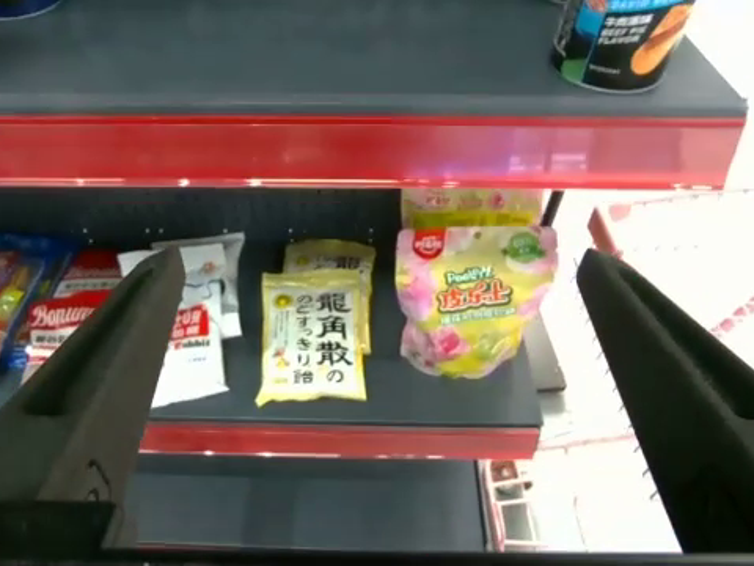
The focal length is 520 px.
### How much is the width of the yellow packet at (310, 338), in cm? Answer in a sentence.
To fit around the yellow packet at (310, 338), the fingers should spread 11.8 cm.

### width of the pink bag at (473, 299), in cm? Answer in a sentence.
The real width of the pink bag at (473, 299) is roughly 15.3 cm.

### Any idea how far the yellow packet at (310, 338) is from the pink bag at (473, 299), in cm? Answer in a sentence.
The yellow packet at (310, 338) and the pink bag at (473, 299) sit about 21.2 cm from each other.

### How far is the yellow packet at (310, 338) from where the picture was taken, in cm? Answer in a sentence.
The yellow packet at (310, 338) is at a depth of 65.3 cm.

